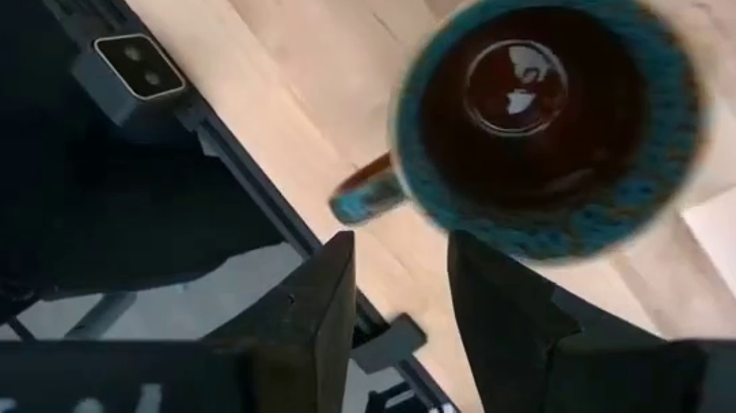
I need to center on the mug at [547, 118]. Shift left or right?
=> Right, that's it.
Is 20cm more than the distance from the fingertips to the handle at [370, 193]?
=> yes
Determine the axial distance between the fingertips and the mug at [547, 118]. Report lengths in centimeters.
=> Around 13.8cm forward.
